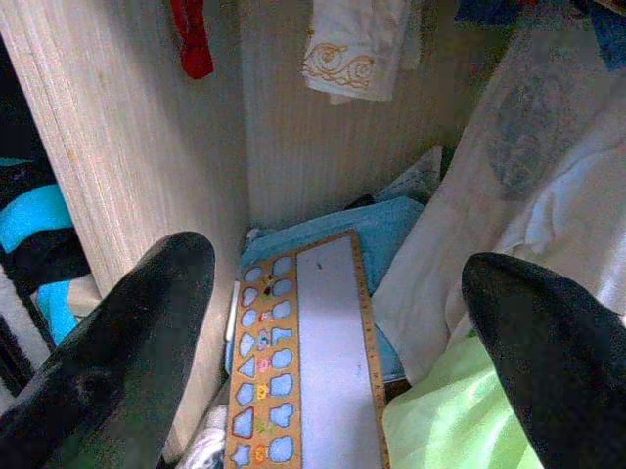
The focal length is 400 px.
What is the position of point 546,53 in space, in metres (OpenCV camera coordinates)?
(0.197, -0.155, 0.337)

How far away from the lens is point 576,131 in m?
0.285

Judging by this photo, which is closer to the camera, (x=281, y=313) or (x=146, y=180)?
(x=146, y=180)

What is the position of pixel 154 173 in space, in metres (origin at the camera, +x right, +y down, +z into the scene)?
(-0.134, -0.050, 0.329)

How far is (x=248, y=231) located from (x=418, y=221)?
0.280 m

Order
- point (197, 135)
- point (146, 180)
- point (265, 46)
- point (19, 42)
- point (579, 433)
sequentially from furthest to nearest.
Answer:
point (265, 46)
point (197, 135)
point (146, 180)
point (19, 42)
point (579, 433)

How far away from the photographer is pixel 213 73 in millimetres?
433

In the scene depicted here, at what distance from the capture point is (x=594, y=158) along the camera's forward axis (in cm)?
24.6

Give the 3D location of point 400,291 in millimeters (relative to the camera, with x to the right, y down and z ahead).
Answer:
(106, 72, 498)

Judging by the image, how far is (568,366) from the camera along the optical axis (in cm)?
6.4

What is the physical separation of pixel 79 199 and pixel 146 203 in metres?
0.067

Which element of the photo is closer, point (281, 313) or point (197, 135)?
point (197, 135)

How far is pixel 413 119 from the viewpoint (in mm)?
575

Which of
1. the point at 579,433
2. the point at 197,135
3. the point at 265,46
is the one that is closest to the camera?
the point at 579,433

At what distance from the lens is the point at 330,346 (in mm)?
497

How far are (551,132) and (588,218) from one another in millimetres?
107

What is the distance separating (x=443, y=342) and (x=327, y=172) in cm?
31.4

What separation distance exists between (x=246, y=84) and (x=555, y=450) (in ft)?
1.803

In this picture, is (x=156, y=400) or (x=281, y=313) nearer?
(x=156, y=400)

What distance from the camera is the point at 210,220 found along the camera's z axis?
0.478 m

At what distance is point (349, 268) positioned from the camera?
55.8cm

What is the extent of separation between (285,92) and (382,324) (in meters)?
0.338

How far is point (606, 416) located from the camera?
5.6 centimetres
